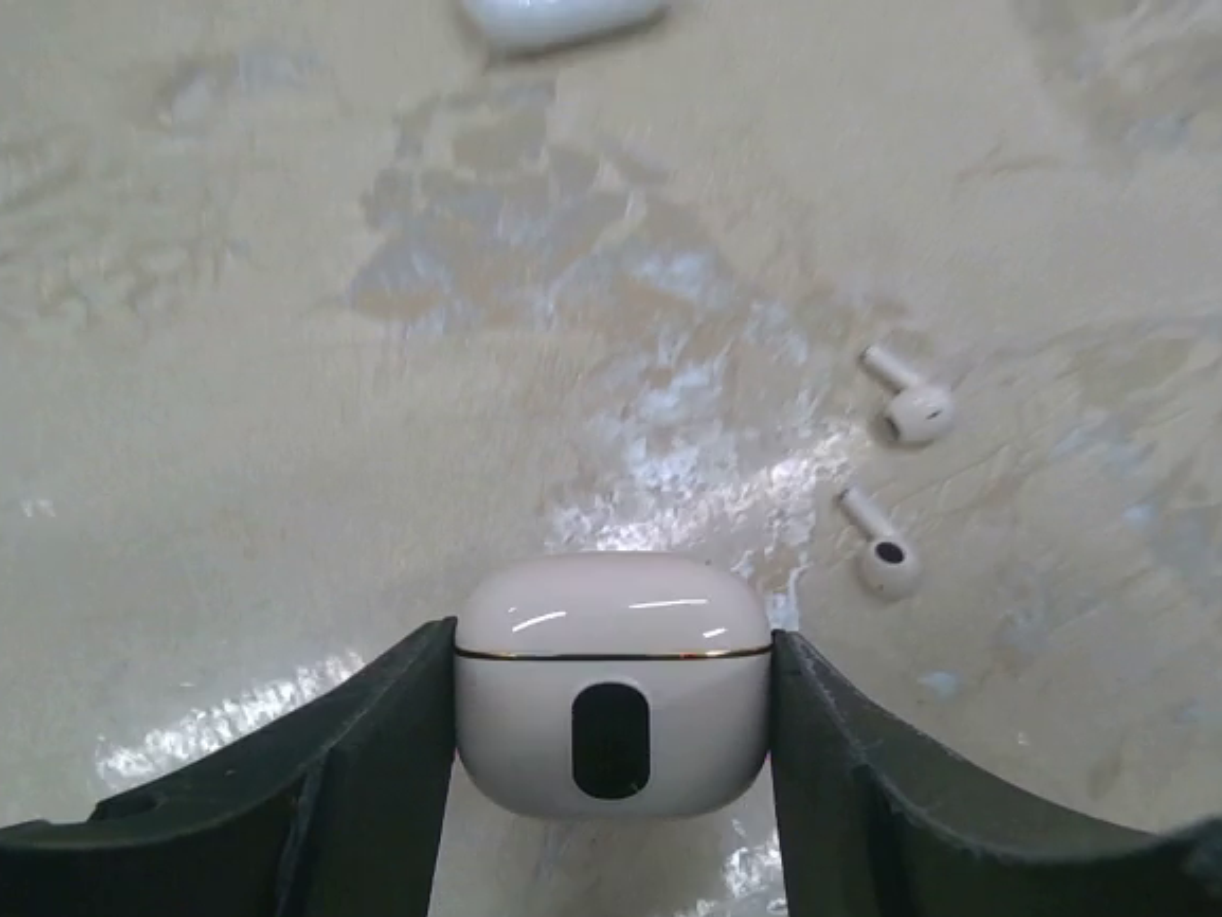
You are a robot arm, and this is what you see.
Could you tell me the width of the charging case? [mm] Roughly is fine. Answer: 50 mm
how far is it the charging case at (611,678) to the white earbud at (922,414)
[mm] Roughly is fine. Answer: 128 mm
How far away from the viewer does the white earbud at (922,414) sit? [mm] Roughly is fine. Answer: 217 mm
